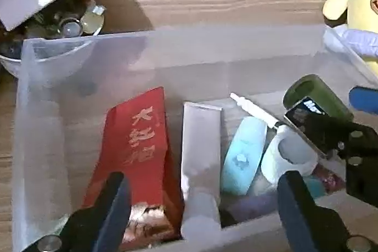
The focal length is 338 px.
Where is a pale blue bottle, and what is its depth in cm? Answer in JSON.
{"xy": [240, 156], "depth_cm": 24.0}
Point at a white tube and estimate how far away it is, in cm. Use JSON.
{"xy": [199, 145], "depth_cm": 23.4}
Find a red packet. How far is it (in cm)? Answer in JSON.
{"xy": [139, 145], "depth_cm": 22.3}
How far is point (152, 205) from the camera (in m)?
0.166
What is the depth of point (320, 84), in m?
0.279
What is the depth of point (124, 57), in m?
0.246
